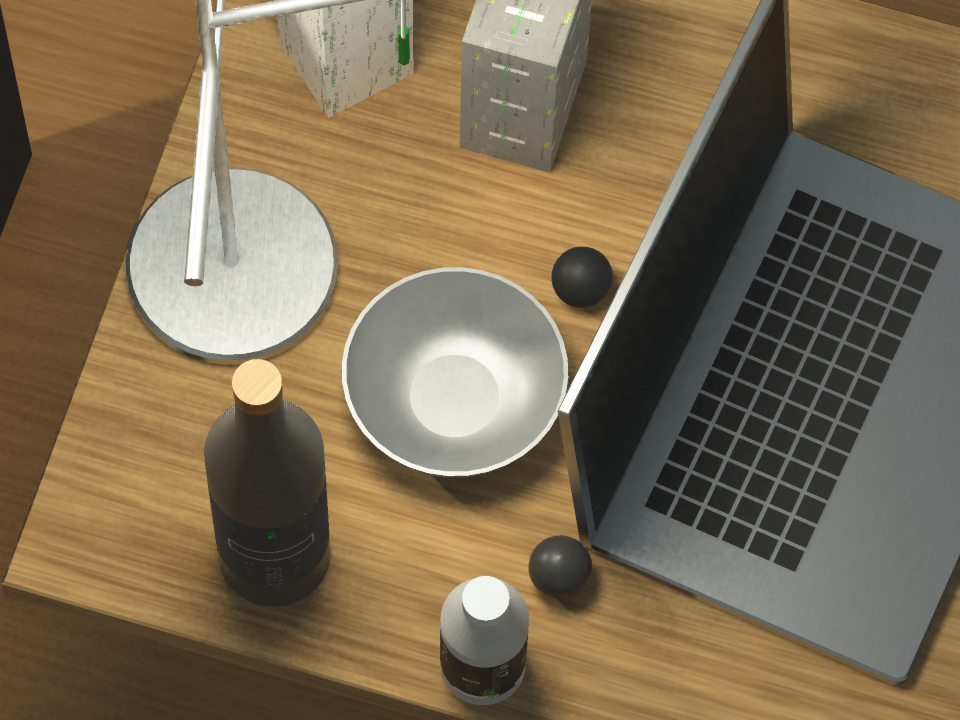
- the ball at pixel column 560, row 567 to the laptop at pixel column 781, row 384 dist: 0.21 m
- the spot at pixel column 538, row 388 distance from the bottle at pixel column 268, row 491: 0.29 m
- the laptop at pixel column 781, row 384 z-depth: 2.64 m
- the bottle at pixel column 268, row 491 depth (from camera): 2.40 m
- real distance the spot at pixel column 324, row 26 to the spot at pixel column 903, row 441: 0.49 m
